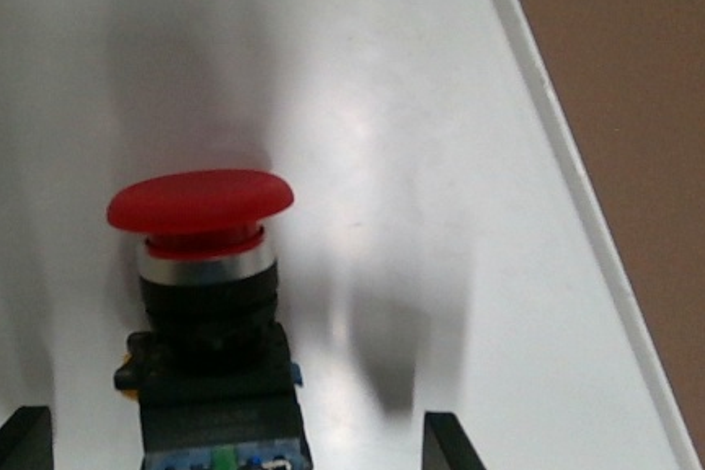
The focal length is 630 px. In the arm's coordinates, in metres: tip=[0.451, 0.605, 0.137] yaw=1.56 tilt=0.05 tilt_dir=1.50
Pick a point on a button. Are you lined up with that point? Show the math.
Button: pixel (208, 358)
Going straight down, the gripper lands at: (243, 426)
Gap right in the picture ≈ -0.006 m
Gap up in the picture ≈ 0.031 m
Picture right, in the arm's axes = (cos(yaw), sin(yaw)) = (cos(1.56), sin(1.56)) = (0.011, 1.000)
Picture up, in the arm's axes = (-sin(yaw), cos(yaw)) = (-1.000, 0.011)
Move = gap right × picture right + gap up × picture up = -0.006 × (0.011, 1.000) + 0.031 × (-1.000, 0.011) = (-0.031, -0.006) m
Target = tip + move = (0.451, 0.605) + (-0.031, -0.006) = (0.420, 0.599) m
Length of the move = √((-0.031)² + (-0.006)²) = 0.032 m
Lined up (within 0.02 m)? 0.032 ≥ 0.02, so no
